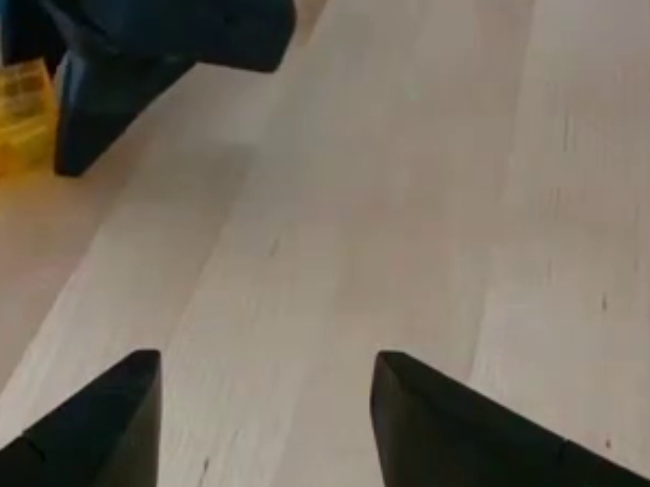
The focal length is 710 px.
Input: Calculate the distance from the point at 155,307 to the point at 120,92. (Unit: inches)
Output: Roughly 3.2 in.
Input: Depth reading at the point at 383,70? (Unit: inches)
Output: Approximately 12.9 in.
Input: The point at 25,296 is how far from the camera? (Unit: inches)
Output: 9.6 in or so.
